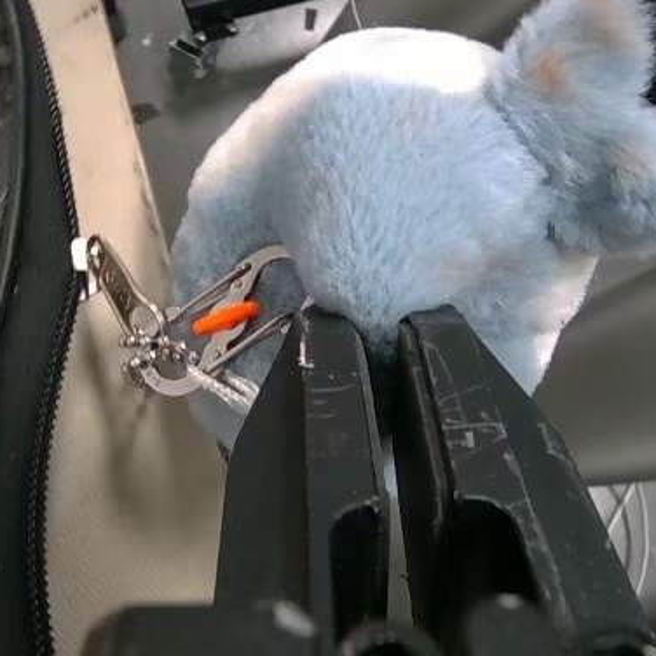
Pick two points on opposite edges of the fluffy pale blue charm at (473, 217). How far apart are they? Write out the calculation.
Real span ≈ 5.6 cm
Endpoints: (318, 50), (570, 320)
Span in the image = √((570 − 318)² + (320 − 50)²) = 369 px
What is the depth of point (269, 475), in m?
0.07
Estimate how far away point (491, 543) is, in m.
0.06
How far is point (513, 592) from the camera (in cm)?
5.8
